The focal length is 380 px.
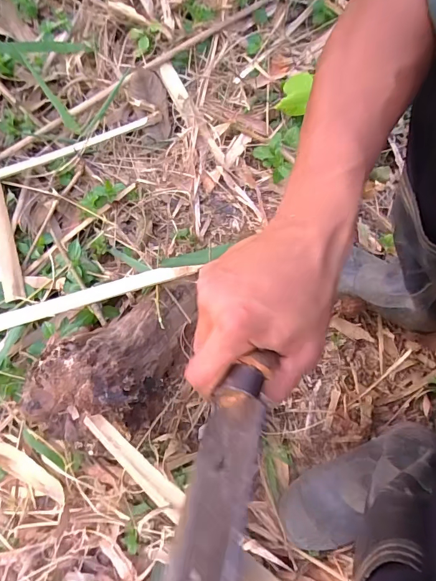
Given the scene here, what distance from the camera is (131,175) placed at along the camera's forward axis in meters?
0.718

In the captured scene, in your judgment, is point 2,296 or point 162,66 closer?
point 2,296

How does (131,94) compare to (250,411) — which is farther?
(131,94)

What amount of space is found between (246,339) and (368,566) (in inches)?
10.38

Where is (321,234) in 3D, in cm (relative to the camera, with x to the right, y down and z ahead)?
(6.6, -3.7, 24.8)

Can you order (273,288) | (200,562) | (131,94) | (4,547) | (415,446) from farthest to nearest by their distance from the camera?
(131,94) > (4,547) > (415,446) > (273,288) > (200,562)

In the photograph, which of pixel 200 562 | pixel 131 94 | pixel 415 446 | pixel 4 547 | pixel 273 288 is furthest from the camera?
pixel 131 94

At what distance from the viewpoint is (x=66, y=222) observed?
2.315 feet

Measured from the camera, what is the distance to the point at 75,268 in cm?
62.0

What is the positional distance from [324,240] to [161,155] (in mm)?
566

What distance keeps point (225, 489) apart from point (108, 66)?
811mm

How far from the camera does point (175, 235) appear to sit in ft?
2.236

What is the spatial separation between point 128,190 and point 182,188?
0.324ft

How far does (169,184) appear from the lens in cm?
70.1

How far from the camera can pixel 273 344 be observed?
0.230 meters

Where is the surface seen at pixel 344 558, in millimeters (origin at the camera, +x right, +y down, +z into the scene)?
(179, 382, 565)

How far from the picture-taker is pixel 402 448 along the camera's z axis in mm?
513

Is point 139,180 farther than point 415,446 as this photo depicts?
Yes

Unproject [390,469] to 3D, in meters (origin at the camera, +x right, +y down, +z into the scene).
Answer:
(0.213, 0.221, 0.490)

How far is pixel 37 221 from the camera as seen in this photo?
683mm

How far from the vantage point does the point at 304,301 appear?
0.765 ft

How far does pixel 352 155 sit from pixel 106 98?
0.638 metres

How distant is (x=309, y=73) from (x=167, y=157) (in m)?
0.322
